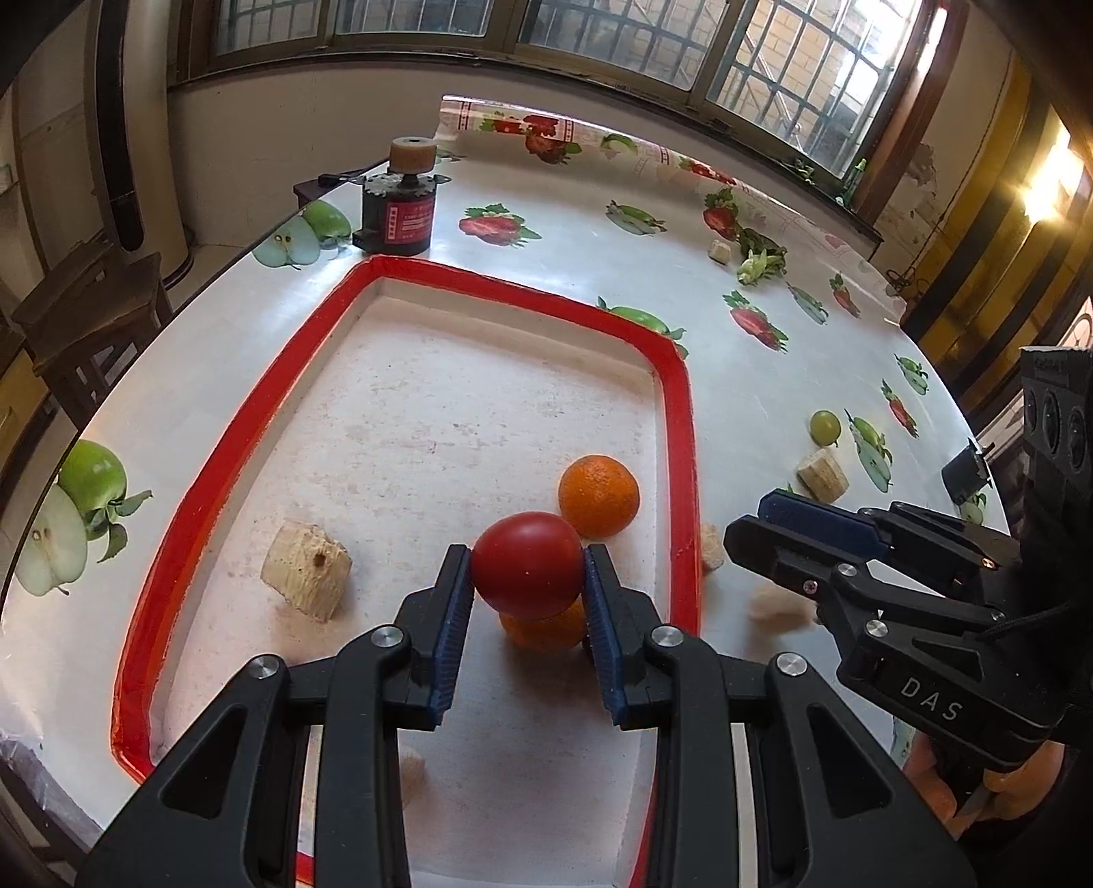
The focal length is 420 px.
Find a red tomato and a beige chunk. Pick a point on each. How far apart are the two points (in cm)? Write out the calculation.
Red tomato: at (529, 559), depth ≈ 10.9 cm
Beige chunk: at (305, 565), depth ≈ 12.2 cm
Difference across the image ≈ 7.4 cm
Depth difference = 12.2 - 10.9 = 1.3 cm
Straight-line distance = √(difference across the image² + depth difference²) = √(7.4² + 1.3²) = 7.5 cm
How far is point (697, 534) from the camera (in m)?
0.172
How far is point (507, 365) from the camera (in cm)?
24.1
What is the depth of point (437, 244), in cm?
31.2
